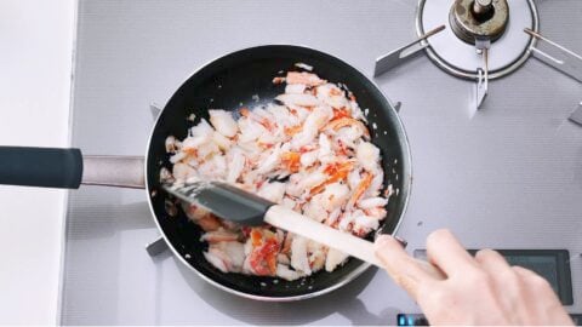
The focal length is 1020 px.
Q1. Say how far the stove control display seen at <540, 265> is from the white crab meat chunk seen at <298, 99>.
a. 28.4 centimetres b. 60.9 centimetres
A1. a

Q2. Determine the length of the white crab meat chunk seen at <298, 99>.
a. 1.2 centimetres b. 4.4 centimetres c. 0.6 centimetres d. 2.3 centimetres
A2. b

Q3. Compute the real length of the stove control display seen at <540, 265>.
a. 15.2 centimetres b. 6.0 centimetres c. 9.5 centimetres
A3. a

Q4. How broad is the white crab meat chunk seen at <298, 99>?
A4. 1.1 centimetres.

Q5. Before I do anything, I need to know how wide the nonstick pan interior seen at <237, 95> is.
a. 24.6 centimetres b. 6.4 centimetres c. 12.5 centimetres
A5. a

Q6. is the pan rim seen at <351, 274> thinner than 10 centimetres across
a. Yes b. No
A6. b

